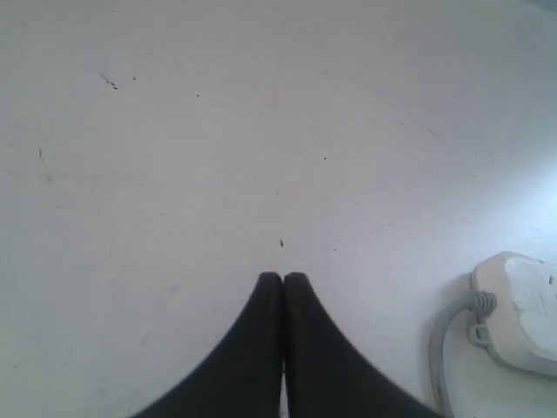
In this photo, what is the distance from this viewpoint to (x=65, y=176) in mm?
221

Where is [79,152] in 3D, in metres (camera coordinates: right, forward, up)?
(-0.106, 0.231, 0.020)

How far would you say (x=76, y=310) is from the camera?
187 mm

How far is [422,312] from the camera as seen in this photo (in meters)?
0.255

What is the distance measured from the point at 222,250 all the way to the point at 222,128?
89mm

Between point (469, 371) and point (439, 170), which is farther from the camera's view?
point (439, 170)

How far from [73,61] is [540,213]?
1.219 feet

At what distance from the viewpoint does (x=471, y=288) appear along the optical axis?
0.928 feet

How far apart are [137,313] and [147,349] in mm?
17

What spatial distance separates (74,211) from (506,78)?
18.45 inches

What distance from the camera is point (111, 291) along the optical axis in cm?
19.7

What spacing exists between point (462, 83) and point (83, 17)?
13.98 inches

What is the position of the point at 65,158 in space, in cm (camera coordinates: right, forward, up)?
(-11.1, 22.6, 1.6)

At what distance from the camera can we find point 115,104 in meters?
0.258

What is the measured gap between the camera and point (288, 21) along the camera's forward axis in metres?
0.387

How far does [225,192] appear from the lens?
252 mm

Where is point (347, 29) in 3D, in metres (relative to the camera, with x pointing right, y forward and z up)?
(0.068, 0.419, 0.156)

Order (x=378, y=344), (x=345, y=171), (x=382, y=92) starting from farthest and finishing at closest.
1. (x=382, y=92)
2. (x=345, y=171)
3. (x=378, y=344)

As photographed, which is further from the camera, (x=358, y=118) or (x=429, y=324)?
(x=358, y=118)

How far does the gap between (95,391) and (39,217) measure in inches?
3.31

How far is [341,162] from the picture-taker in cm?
30.6

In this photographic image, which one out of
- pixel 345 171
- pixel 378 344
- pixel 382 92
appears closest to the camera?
pixel 378 344
